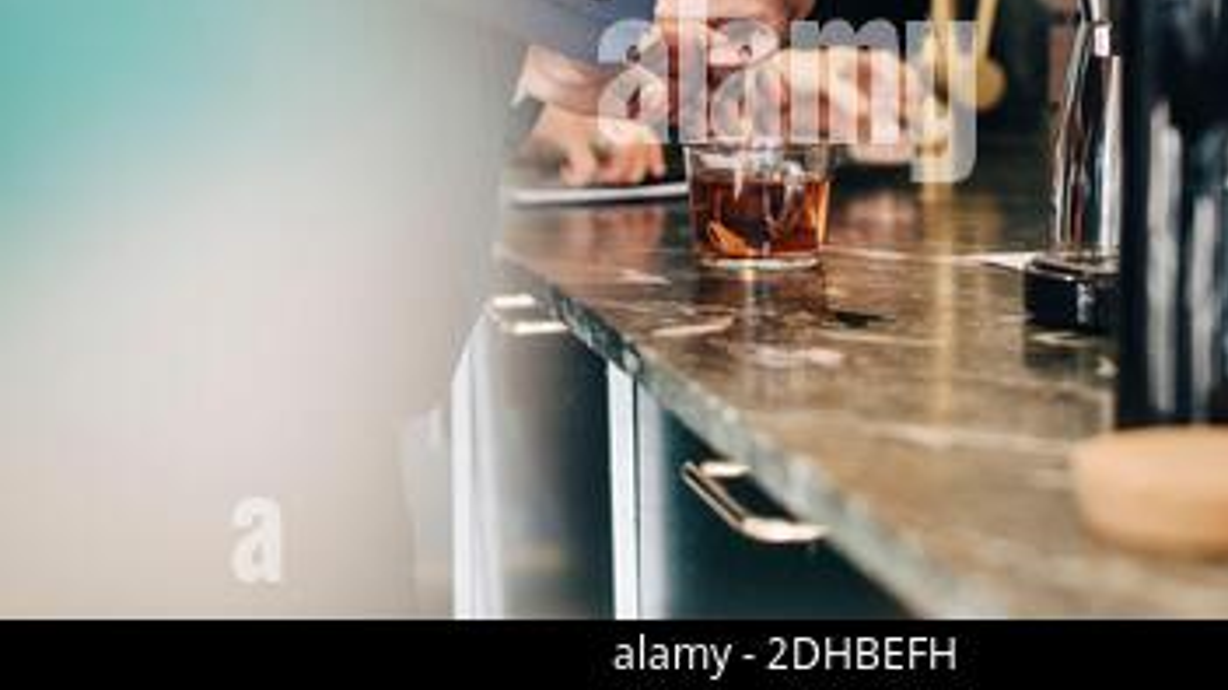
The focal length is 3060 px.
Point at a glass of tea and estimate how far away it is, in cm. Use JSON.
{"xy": [760, 204], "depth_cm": 179.7}
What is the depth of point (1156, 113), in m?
1.255
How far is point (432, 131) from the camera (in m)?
1.660
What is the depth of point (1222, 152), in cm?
124.9
